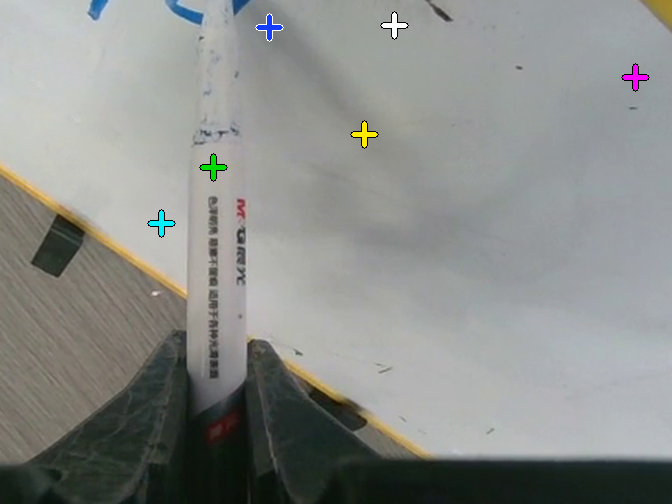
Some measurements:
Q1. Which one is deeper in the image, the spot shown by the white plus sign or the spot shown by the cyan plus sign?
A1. The spot shown by the cyan plus sign is the more distant one.

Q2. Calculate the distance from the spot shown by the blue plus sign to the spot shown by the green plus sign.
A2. 0.032 metres

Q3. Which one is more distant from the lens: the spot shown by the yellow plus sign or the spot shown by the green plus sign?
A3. The spot shown by the yellow plus sign, it's more distant.

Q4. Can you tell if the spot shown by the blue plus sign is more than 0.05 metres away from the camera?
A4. Yes

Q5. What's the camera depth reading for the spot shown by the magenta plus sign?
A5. Its depth is about 0.110 metres.

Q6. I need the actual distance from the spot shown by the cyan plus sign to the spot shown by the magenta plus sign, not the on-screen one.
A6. Close to 0.156 metres.

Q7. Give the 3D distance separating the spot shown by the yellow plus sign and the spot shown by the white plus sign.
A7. My estimate is 0.031 metres.

